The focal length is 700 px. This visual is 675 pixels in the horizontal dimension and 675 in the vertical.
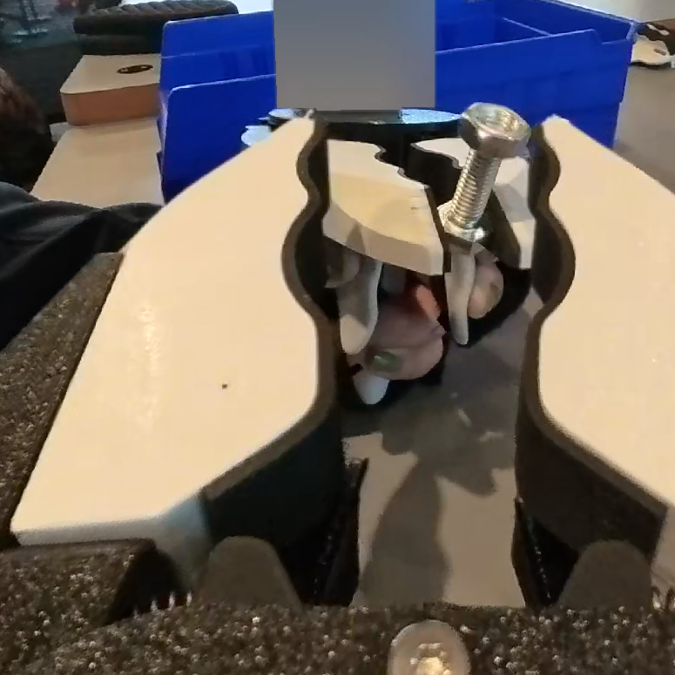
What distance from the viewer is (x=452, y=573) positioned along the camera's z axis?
0.748ft

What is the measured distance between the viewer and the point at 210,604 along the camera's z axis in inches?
2.49

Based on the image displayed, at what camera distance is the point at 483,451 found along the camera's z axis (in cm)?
26.4

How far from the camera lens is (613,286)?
83 millimetres

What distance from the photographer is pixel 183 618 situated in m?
0.059

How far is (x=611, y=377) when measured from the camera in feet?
0.243

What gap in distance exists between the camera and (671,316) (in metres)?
0.079

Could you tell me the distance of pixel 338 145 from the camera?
0.206 metres
